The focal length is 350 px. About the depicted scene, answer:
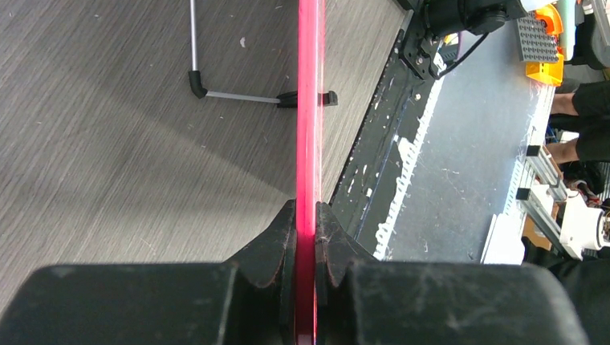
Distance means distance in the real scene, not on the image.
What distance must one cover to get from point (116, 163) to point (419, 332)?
1.023ft

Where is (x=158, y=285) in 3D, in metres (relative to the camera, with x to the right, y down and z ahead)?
(-0.014, 0.011, 0.033)

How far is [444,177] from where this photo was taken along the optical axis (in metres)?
0.598

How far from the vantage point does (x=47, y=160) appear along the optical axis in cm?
26.3

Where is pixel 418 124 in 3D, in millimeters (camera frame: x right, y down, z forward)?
(181, -76, 546)

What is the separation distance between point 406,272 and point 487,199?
76.2cm

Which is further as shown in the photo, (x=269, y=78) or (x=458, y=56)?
(x=458, y=56)

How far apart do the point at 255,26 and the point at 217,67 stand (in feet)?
0.215

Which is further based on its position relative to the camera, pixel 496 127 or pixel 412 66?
pixel 496 127

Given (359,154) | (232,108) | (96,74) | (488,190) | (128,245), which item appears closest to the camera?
(96,74)

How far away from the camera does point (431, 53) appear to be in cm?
54.7

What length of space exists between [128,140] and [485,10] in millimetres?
459

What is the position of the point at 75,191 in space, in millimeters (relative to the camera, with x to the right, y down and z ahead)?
(-182, 15, 275)

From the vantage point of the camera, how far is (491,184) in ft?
2.325

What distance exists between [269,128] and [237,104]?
4.5cm

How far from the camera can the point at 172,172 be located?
0.320 metres

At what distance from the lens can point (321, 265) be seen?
81mm

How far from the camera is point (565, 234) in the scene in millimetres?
917

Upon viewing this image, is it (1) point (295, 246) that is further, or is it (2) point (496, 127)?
(2) point (496, 127)

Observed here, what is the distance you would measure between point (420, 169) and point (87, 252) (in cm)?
45.9

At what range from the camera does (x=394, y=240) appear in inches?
20.43

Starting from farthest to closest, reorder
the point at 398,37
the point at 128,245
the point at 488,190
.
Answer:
the point at 488,190, the point at 398,37, the point at 128,245

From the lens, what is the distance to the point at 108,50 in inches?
11.20
